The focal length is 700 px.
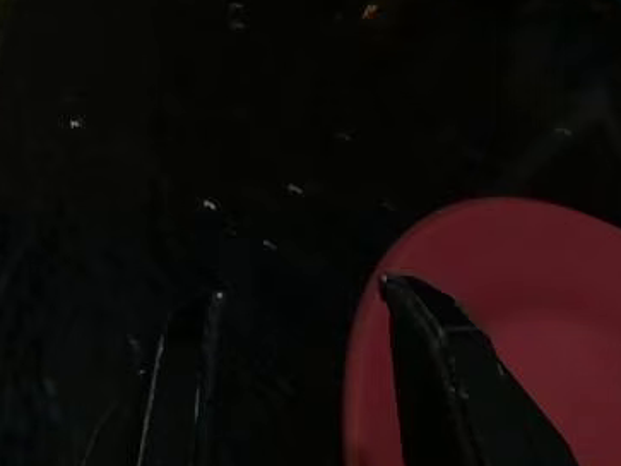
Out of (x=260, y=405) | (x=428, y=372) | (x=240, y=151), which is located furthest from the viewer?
(x=240, y=151)

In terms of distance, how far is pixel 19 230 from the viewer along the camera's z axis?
17.5cm

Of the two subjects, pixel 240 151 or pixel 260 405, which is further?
pixel 240 151

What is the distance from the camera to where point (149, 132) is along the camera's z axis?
0.717 feet

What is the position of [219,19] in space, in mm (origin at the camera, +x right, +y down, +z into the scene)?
(-37, -87, 276)

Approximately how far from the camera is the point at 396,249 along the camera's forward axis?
0.607 feet

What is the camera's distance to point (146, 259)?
187 millimetres

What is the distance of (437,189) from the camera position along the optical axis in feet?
0.900

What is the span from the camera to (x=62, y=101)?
21.0cm

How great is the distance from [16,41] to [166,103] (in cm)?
5.3

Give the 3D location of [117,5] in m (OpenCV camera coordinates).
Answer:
(-0.073, -0.086, 0.251)

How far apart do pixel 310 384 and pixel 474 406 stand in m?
0.108

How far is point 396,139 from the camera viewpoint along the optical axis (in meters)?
0.282

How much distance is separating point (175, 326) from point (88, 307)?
0.274ft

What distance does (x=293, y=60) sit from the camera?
0.282m

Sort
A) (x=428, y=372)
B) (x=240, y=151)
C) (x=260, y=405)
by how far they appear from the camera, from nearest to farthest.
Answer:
(x=428, y=372)
(x=260, y=405)
(x=240, y=151)

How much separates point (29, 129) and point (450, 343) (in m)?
0.154

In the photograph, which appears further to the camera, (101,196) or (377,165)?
(377,165)

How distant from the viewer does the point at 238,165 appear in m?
0.228

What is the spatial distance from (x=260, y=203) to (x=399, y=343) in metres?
0.122

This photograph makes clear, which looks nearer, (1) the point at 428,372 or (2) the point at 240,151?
(1) the point at 428,372

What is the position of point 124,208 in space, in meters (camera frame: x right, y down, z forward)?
(-0.054, -0.007, 0.195)

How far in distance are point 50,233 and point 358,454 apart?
9.6 cm
